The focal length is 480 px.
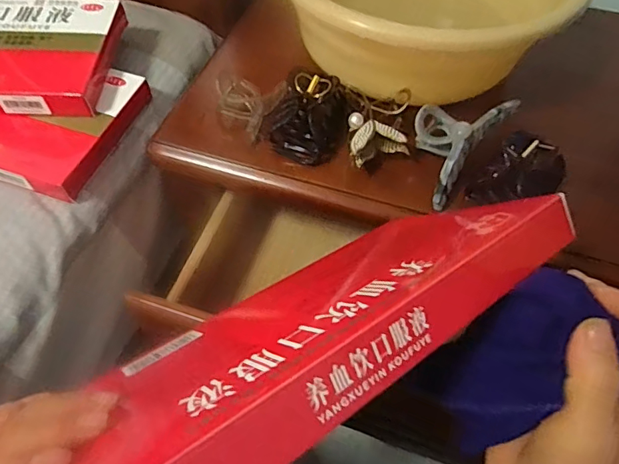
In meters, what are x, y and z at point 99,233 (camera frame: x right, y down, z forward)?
(-0.215, 0.002, 0.486)

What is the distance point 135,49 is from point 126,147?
5.87 inches

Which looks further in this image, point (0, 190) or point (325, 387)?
point (0, 190)

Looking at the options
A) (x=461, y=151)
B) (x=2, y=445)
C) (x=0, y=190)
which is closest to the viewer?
(x=2, y=445)

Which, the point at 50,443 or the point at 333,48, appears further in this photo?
the point at 333,48

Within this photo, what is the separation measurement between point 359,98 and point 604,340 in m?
0.320

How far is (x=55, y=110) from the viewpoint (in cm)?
47.6

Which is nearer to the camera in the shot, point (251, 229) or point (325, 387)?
point (325, 387)

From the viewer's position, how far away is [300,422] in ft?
0.617

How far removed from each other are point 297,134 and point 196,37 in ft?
0.878

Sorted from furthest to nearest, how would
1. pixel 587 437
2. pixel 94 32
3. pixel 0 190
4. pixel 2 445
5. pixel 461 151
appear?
pixel 94 32
pixel 0 190
pixel 461 151
pixel 587 437
pixel 2 445

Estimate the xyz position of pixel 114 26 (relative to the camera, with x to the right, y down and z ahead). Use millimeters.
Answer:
(-216, -227, 526)

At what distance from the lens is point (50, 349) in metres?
0.454

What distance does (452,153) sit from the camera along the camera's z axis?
411 mm

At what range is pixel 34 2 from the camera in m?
0.532

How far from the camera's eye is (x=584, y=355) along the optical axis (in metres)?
0.222

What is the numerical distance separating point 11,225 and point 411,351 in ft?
1.293

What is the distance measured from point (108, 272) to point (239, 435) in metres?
0.379

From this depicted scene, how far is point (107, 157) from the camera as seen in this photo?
490 millimetres

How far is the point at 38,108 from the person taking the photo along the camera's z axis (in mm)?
473

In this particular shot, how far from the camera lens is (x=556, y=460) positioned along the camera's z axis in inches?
8.81

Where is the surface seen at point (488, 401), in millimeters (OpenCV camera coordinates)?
(101, 96, 267)

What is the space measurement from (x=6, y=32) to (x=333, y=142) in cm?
37.1
